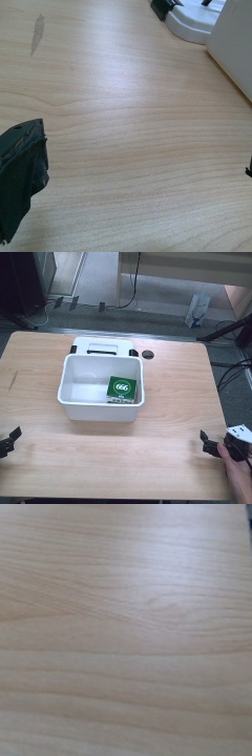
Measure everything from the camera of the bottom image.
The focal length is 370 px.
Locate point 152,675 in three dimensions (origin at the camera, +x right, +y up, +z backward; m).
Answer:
(0.010, -0.018, -0.149)

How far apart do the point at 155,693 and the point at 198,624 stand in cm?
4.6

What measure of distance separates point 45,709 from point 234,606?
0.104m

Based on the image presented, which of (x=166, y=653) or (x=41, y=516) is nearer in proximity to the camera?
(x=166, y=653)

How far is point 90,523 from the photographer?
0.223 meters

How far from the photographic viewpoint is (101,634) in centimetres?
16.1

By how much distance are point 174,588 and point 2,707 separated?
0.338 ft

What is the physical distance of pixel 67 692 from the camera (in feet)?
0.452

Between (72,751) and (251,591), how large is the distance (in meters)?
0.123

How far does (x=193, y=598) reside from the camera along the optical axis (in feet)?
0.608

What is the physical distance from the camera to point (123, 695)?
140mm

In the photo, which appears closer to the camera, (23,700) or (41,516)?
(23,700)

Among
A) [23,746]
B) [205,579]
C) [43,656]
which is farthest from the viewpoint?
[205,579]

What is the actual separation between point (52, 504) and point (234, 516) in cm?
11.5

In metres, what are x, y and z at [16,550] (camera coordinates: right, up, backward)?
(-0.060, 0.043, -0.196)

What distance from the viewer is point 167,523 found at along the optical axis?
232mm

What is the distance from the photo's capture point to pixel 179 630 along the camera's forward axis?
168mm

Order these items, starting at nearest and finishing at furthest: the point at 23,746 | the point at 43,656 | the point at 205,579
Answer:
the point at 23,746 < the point at 43,656 < the point at 205,579

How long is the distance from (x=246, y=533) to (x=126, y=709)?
0.147 m

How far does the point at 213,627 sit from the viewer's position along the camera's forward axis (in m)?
0.173

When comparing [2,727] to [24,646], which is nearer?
[2,727]

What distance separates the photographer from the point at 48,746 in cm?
12.1

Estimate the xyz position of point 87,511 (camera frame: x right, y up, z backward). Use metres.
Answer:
(-0.025, 0.073, -0.232)
